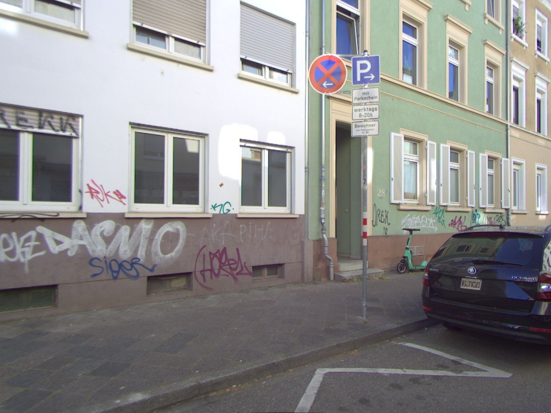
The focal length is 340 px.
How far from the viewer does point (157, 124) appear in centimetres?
579

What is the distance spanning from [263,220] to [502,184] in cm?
1086

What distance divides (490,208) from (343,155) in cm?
684

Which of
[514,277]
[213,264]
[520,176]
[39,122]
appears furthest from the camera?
[520,176]

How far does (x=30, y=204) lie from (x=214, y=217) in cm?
276

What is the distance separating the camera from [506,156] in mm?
13079

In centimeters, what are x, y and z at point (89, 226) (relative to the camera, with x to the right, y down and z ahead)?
(-282, 29, 524)

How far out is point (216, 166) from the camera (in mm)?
6406

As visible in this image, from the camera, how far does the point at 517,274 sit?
3449mm

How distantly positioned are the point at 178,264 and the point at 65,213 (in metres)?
1.86

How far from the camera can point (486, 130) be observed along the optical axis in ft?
40.6

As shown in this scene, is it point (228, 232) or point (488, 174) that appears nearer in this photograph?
point (228, 232)

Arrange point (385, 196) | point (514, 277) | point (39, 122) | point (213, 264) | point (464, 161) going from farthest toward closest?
point (464, 161)
point (385, 196)
point (213, 264)
point (39, 122)
point (514, 277)

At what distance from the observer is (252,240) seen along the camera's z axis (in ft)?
22.3

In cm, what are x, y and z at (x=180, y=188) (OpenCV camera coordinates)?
(-285, -52, 1036)

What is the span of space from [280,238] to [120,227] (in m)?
3.10

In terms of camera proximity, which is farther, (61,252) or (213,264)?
(213,264)

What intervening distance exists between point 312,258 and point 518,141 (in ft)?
39.1

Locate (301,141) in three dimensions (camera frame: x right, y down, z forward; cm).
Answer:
(58, -139, 751)

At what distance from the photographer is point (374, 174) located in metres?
8.88

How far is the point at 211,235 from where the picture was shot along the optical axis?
20.8 ft

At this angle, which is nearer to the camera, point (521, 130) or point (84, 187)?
point (84, 187)

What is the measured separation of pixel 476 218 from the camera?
11886mm
